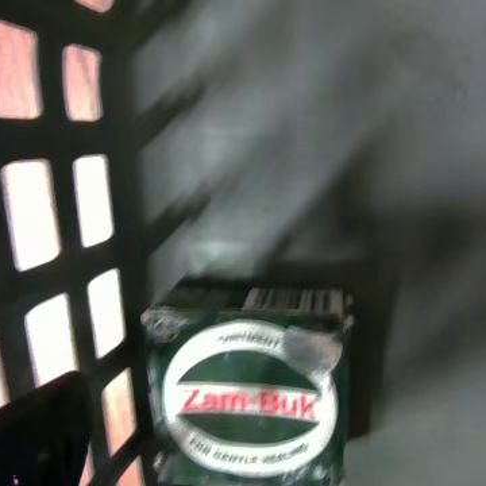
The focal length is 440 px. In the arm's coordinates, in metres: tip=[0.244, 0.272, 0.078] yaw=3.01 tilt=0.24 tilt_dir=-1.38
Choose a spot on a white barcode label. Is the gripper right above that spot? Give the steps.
White barcode label: at (265, 299)
Spot straight below the gripper: (306, 333)
Gap right in the picture ~ -0.014 m
Gap up in the picture ~ 0.004 m
Picture right, in the arm's axes = (cos(yaw), sin(yaw)) = (cos(3.01), sin(3.01)) = (-0.991, 0.131)
Picture up, in the arm's axes = (-sin(yaw), cos(yaw)) = (-0.131, -0.991)
Move = gap right * picture right + gap up * picture up = -0.014 * (-0.991, 0.131) + 0.004 * (-0.131, -0.991) = (0.013, -0.006) m
New position = tip + move = (0.244, 0.272) + (0.013, -0.006) = (0.257, 0.266) m
Distance to move = sqrt(0.013**2 + (-0.006)**2) = 0.014 m
Lined up (within 0.02 m)? 0.014 < 0.02, so yes
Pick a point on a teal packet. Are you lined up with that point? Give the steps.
Teal packet: at (247, 343)
Spot straight below the gripper: (306, 333)
Gap right in the picture ~ -0.017 m
Gap up in the picture ~ -0.004 m
Picture right, in the arm's axes = (cos(yaw), sin(yaw)) = (cos(3.01), sin(3.01)) = (-0.991, 0.131)
Picture up, in the arm's axes = (-sin(yaw), cos(yaw)) = (-0.131, -0.991)
Move = gap right * picture right + gap up * picture up = -0.017 * (-0.991, 0.131) + (-0.004) * (-0.131, -0.991) = (0.017, 0.002) m
New position = tip + move = (0.244, 0.272) + (0.017, 0.002) = (0.261, 0.274) m
Distance to move = sqrt(0.017**2 + 0.002**2) = 0.017 m
Lined up (within 0.02 m)? 0.017 < 0.02, so yes
